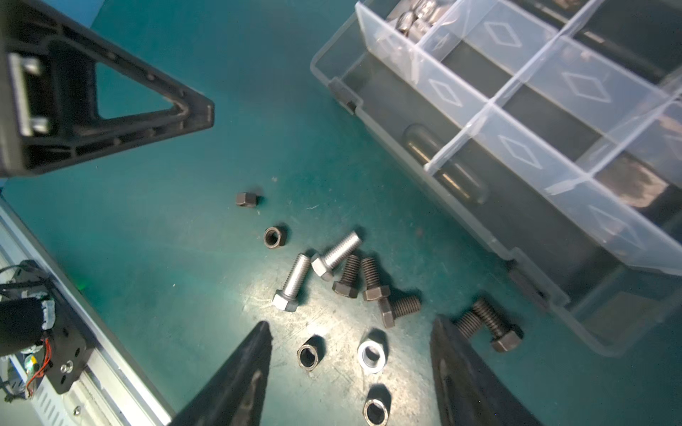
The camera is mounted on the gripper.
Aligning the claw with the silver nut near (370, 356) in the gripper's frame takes 0.027 meters to the right and 0.121 meters down.
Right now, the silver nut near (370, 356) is 0.144 meters from the gripper tips.
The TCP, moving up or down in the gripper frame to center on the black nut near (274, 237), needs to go 0.059 meters down.
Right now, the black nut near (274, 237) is 0.182 meters from the gripper tips.
